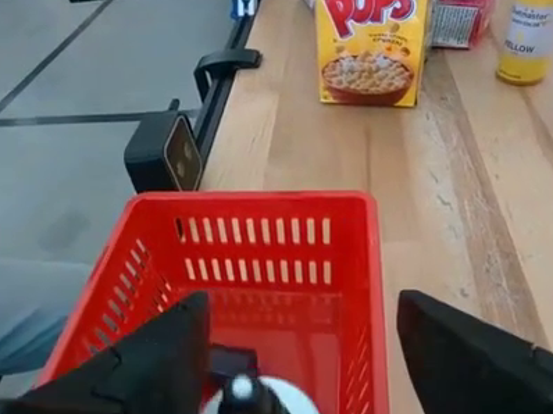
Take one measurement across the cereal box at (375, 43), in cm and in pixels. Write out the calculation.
Physical size: about 7.5 cm
Opposite edges: (317, 43), (428, 43)
Size in pixels = 428 - 317 = 111 px
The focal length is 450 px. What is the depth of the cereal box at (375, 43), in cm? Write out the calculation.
Distance = focal length * physical size / size in pixels = 450 * 7.5 / 111 = 30.4 cm
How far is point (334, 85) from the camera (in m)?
0.337
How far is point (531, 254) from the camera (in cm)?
22.8
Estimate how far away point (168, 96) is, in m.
2.116
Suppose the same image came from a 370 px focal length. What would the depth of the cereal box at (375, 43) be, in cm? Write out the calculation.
Distance = focal length * physical size / size in pixels = 370 * 7.5 / 111 = 25.0 cm
